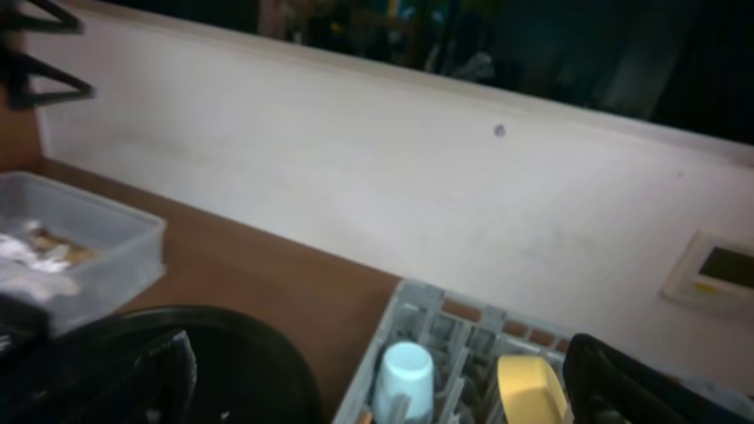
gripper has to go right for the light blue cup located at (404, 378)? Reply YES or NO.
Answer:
YES
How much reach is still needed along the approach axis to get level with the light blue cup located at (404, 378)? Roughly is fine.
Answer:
23 centimetres
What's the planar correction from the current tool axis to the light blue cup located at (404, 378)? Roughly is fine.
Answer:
right: 3 centimetres, down: 27 centimetres
